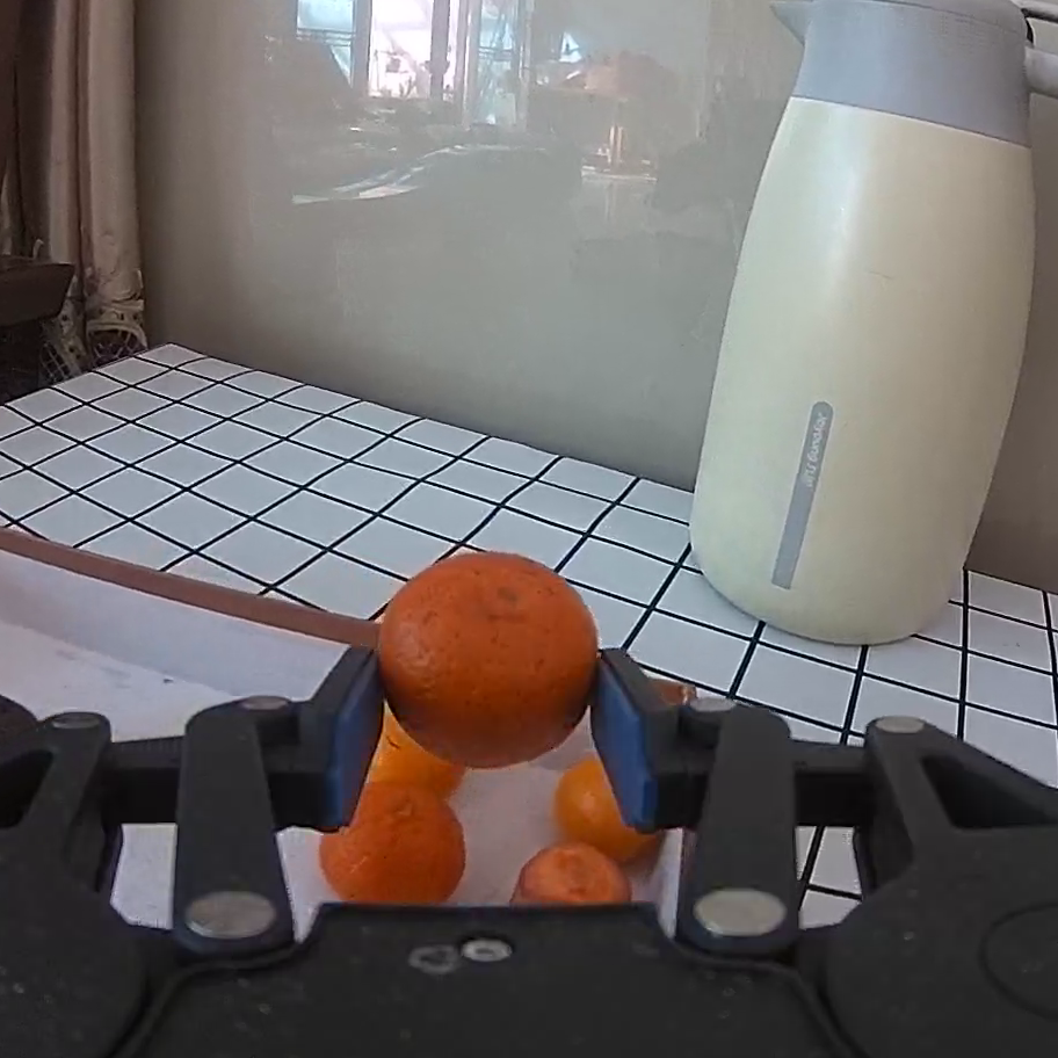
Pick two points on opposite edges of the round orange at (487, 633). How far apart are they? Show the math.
Actual size ~ 3.7 cm
Edges: (487, 553), (487, 767)
Size in the image = 767 - 553 = 214 px
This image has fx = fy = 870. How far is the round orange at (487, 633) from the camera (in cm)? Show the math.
Distance = focal length * actual size / size in the image = 870 * 3.7 / 214 = 15.0 cm
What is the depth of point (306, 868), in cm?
23.0
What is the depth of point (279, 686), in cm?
28.6
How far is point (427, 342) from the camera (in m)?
0.575
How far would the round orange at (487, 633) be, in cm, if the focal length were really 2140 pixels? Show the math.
Distance = focal length * actual size / size in the image = 2140 * 3.7 / 214 = 37.0 cm
